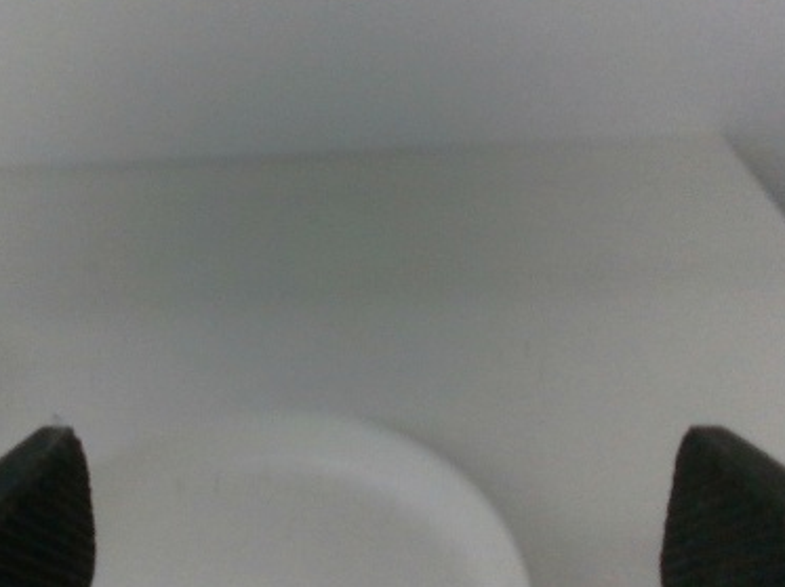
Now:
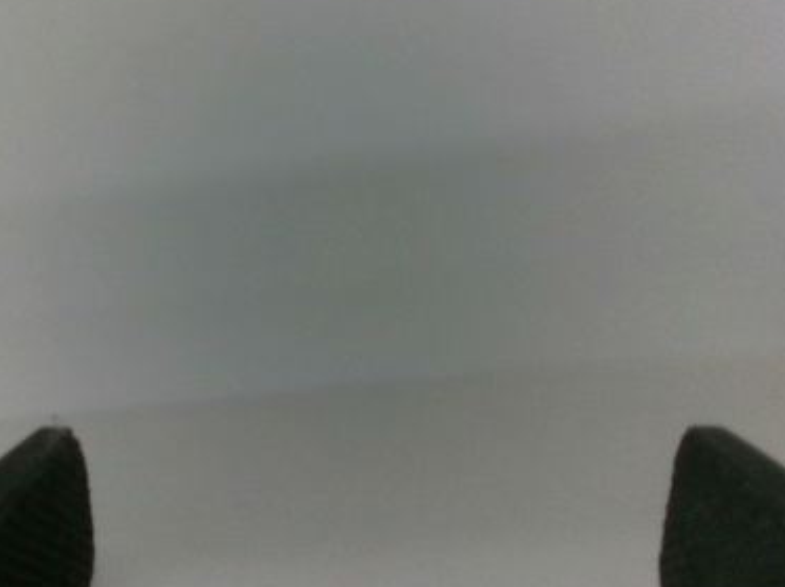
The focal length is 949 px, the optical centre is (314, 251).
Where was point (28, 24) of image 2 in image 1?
out of view
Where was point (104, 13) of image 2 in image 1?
out of view
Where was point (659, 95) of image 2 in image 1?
out of view
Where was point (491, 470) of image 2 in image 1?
[398, 226]
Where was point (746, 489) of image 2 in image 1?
on the gripper
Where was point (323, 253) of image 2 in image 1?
out of view
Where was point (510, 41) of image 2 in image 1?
out of view
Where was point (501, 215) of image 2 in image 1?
out of view
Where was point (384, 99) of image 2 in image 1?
out of view
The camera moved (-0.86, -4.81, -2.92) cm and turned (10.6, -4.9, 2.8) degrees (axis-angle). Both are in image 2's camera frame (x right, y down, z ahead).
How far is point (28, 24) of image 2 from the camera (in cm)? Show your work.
Same point in image 1: out of view, so can't triangulate
Estimated depth ≈ 61.6 cm
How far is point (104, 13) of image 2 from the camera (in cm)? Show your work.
Same point in image 1: out of view, so can't triangulate
Estimated depth ≈ 61.0 cm
